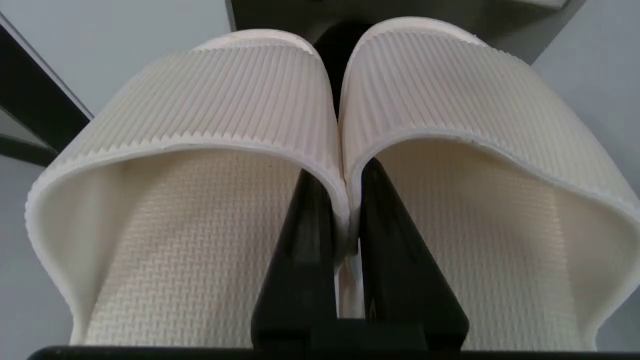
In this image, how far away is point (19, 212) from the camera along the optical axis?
2.531ft
